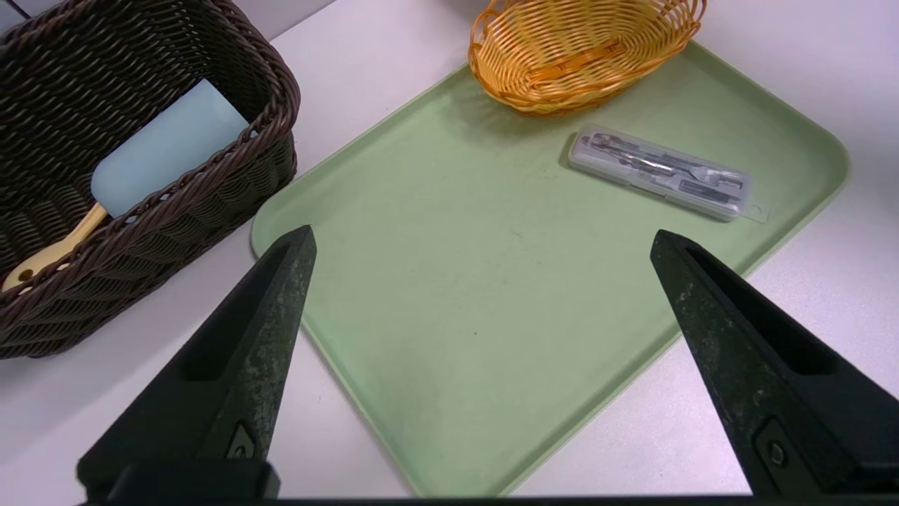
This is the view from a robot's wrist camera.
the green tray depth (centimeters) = 31.9
